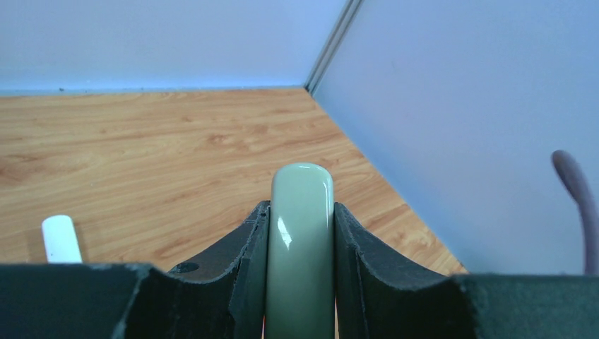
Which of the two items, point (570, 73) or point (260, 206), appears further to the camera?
point (570, 73)

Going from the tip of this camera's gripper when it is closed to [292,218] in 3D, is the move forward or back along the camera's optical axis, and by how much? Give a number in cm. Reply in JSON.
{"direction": "back", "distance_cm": 2.3}

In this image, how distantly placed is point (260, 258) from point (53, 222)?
1.151 feet

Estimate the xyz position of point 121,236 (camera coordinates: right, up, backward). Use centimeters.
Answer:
(-24.6, -8.6, -40.6)

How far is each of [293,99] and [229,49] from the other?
224mm

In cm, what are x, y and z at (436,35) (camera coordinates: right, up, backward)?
(29.0, 30.3, -67.1)

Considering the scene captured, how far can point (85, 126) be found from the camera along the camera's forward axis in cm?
49.8

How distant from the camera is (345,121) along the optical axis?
905 mm

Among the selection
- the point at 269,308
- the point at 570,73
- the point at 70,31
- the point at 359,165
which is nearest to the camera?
the point at 269,308

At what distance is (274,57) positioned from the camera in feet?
2.594

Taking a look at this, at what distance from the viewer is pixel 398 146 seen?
0.798 m

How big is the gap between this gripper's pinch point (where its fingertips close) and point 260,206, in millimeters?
23

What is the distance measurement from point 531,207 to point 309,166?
0.666m

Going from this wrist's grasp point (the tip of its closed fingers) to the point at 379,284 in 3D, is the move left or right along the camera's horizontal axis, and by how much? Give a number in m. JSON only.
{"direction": "right", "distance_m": 0.016}

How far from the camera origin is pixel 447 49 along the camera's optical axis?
0.661 meters

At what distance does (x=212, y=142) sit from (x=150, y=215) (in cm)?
20.2

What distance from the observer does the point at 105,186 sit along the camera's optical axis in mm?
444

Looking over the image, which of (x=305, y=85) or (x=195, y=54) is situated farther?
(x=305, y=85)

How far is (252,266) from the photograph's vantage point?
0.289ft

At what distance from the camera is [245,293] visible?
7.8 cm

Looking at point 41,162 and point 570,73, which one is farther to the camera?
point 570,73

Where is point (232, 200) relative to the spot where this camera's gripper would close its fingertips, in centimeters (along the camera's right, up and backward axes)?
(-12.4, -3.0, -37.6)

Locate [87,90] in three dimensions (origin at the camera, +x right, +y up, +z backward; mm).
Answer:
(-409, 155, -567)

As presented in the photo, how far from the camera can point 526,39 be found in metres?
0.562

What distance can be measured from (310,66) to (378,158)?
13.35 inches

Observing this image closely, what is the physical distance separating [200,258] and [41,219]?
0.425 meters

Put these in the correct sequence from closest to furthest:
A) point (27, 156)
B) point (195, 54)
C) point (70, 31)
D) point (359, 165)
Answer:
1. point (27, 156)
2. point (70, 31)
3. point (195, 54)
4. point (359, 165)
